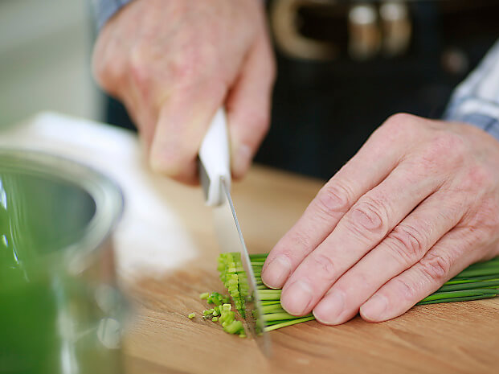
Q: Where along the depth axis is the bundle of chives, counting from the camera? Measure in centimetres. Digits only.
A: 44
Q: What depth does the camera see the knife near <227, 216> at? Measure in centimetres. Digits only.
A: 47
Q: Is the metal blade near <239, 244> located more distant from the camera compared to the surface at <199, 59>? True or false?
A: False.
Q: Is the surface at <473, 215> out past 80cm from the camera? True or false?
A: False.
